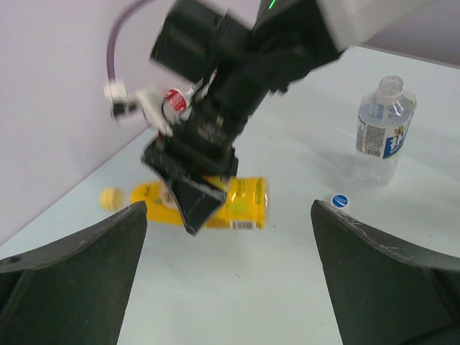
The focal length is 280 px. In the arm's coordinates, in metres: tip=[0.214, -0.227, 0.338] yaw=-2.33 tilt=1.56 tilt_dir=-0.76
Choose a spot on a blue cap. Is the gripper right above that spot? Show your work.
Blue cap: pixel (340, 200)
Where the gripper would land: (290, 327)
Offset right in the picture ≈ 0.109 m
Offset up in the picture ≈ 0.182 m
Picture right, in the arm's axes = (cos(yaw), sin(yaw)) = (cos(-2.33), sin(-2.33)) = (-0.688, -0.725)
Picture up, in the arm's axes = (-sin(yaw), cos(yaw)) = (0.725, -0.688)
Move = offset right · picture right + offset up · picture up = 0.109 · (-0.688, -0.725) + 0.182 · (0.725, -0.688) = (0.057, -0.204) m
Target = tip + move = (0.214, -0.227) + (0.057, -0.204) = (0.271, -0.431) m
Distance to move = √(0.057² + (-0.204)²) = 0.212 m
Lined up (within 0.02 m)? 0.212 ≥ 0.02, so no
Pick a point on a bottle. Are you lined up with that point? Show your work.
Bottle: pixel (244, 205)
Where the gripper would land: (290, 327)
Offset right in the picture ≈ -0.025 m
Offset up in the picture ≈ 0.108 m
Picture right, in the arm's axes = (cos(yaw), sin(yaw)) = (cos(-2.33), sin(-2.33)) = (-0.688, -0.725)
Picture up, in the arm's axes = (-sin(yaw), cos(yaw)) = (0.725, -0.688)
Move = offset right · picture right + offset up · picture up = -0.025 · (-0.688, -0.725) + 0.108 · (0.725, -0.688) = (0.096, -0.056) m
Target = tip + move = (0.214, -0.227) + (0.096, -0.056) = (0.310, -0.283) m
Distance to move = √(0.096² + (-0.056)²) = 0.111 m
Lined up (within 0.02 m)? 0.111 ≥ 0.02, so no
